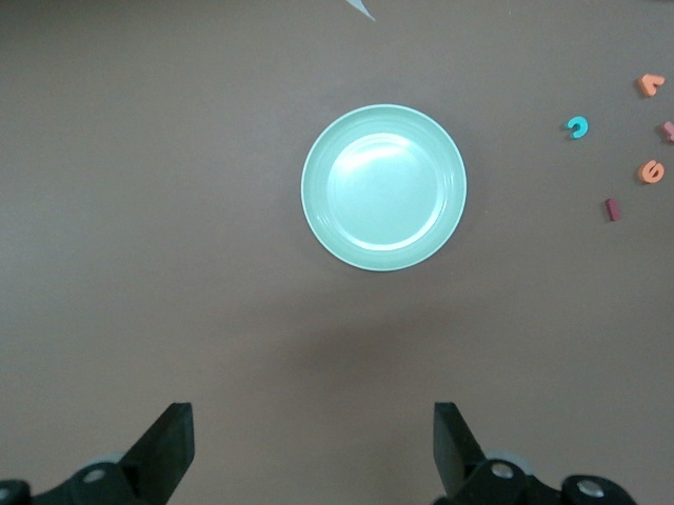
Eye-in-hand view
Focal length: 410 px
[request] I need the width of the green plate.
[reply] 0.199 m
